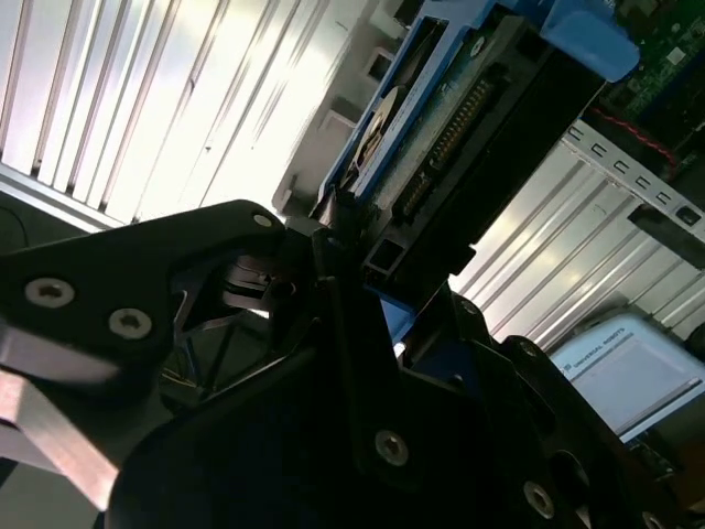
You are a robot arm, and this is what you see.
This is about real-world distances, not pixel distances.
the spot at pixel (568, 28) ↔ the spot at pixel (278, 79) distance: 40 centimeters
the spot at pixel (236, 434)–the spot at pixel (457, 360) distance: 6 centimeters
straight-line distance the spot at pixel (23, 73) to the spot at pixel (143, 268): 52 centimeters
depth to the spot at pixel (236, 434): 6 centimeters
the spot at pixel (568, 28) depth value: 8 centimeters
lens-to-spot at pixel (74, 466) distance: 6 centimeters
